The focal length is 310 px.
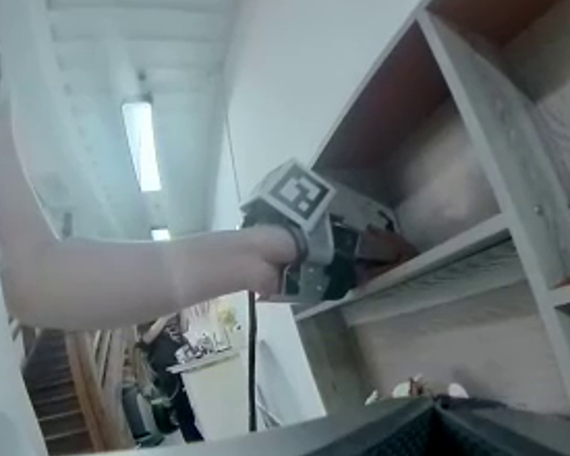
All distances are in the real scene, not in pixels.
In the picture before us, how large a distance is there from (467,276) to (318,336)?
449 millimetres

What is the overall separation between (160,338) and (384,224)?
245.7 cm

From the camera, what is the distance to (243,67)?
165.8 cm

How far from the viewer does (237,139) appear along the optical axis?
1.888m

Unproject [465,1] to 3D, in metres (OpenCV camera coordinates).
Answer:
(0.144, -0.220, 0.223)

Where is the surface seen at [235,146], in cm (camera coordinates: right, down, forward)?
(-30.8, -48.0, 196.9)

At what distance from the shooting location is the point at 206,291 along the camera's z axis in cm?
32.5

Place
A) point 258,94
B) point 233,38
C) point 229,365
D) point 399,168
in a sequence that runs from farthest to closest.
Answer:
point 233,38 > point 229,365 > point 258,94 > point 399,168

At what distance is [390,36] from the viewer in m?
0.494

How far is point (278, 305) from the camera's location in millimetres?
1493

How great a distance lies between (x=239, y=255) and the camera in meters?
0.333

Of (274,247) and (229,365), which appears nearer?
(274,247)

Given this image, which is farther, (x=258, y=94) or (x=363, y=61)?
(x=258, y=94)

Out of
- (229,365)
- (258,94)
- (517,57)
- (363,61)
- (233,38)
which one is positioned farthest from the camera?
(233,38)

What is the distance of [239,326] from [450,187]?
2.197 m

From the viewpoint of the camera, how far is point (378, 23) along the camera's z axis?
1.725ft

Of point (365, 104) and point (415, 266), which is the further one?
point (365, 104)

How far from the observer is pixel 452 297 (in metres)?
0.405

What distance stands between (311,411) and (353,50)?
1.419 meters

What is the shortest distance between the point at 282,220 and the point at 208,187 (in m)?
3.466

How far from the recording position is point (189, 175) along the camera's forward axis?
3.525 m

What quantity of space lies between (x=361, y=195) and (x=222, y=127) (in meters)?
2.019

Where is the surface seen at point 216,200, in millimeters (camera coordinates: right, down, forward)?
(-617, -248, 3028)
